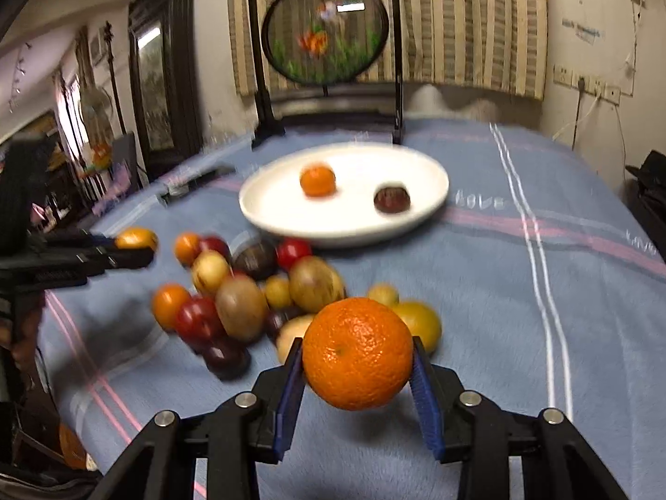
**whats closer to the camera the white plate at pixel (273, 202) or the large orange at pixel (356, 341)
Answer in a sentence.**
Weighing the white plate at pixel (273, 202) against the large orange at pixel (356, 341) for camera distance, the nearer is the large orange.

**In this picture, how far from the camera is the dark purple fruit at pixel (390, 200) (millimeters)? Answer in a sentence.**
The camera sees the dark purple fruit at pixel (390, 200) at a depth of 304 millimeters.

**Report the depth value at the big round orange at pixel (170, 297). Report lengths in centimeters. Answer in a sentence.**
Looking through the camera, the big round orange at pixel (170, 297) is about 19.9 centimeters away.

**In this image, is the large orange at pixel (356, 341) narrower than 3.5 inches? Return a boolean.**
True

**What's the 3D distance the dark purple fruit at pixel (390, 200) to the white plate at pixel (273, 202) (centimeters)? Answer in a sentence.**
The direct distance between the dark purple fruit at pixel (390, 200) and the white plate at pixel (273, 202) works out to 15.6 centimeters.

